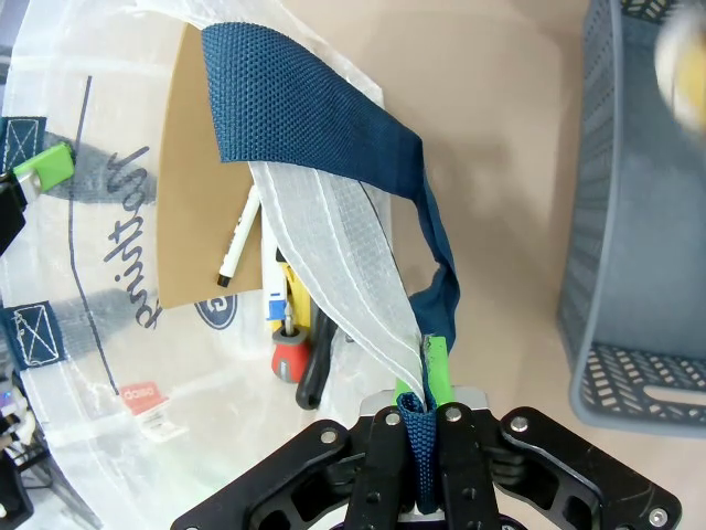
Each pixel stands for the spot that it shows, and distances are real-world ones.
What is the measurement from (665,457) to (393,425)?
0.340m

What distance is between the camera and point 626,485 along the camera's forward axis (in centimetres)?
6.5

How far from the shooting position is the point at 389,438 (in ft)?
0.318

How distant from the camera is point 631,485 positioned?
0.213ft

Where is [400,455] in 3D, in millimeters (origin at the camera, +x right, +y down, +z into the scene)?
(13, 43, 90)

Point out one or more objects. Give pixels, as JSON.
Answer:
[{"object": "navy handle", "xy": [321, 133]}]

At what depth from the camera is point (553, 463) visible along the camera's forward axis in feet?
0.264

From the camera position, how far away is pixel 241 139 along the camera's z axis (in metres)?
0.084

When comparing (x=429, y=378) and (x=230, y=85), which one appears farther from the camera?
(x=429, y=378)

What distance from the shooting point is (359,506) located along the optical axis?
0.074 metres

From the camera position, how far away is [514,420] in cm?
9.5

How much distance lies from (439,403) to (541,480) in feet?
0.126

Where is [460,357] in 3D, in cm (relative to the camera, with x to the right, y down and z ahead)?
(9.2, 6.5, 31.4)

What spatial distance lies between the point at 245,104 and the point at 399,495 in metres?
0.093

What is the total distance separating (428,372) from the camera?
4.84 inches

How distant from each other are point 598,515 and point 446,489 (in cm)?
3.5
